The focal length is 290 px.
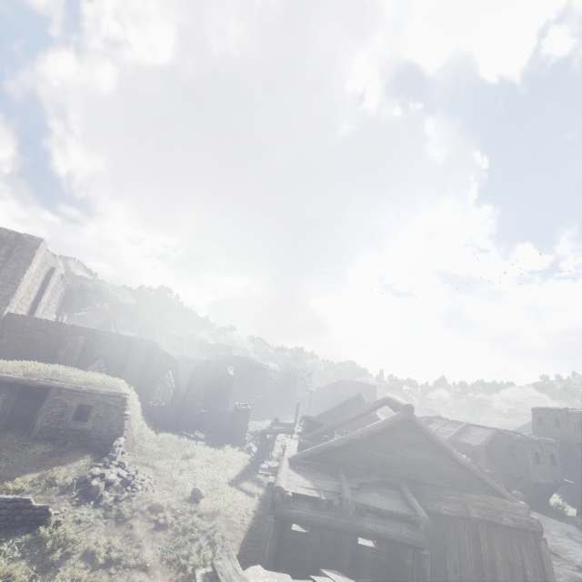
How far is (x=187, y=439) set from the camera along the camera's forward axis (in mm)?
22562

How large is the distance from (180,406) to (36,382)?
11862mm

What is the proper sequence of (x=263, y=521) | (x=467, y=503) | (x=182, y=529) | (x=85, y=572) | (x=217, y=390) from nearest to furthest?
(x=85, y=572)
(x=467, y=503)
(x=182, y=529)
(x=263, y=521)
(x=217, y=390)

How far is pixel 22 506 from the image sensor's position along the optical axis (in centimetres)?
974

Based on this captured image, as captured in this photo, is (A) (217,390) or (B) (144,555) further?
(A) (217,390)

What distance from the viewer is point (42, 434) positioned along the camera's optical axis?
1445 cm

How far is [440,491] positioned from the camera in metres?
10.9

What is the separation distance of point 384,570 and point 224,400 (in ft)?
83.1

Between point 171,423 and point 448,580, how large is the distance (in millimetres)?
21235

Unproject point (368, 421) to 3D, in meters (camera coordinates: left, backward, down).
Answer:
(-6.53, -24.42, 10.95)

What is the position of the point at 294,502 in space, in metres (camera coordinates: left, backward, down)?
(-0.10, -9.22, 6.70)

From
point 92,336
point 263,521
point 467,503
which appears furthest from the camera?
point 92,336

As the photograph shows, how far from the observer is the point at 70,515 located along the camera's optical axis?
10.2m

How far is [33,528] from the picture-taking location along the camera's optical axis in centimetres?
962

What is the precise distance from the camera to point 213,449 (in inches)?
846

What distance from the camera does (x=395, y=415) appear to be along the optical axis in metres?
11.6

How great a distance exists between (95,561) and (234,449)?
16.8 m

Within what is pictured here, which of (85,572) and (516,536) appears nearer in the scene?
(85,572)

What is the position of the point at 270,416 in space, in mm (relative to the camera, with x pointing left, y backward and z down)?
(3680, -52344, 22655)

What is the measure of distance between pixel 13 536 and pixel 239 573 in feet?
27.9

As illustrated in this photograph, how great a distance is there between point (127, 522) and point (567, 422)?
1492 inches

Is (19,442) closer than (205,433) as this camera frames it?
Yes

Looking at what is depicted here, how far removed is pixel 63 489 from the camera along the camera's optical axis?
1164 centimetres
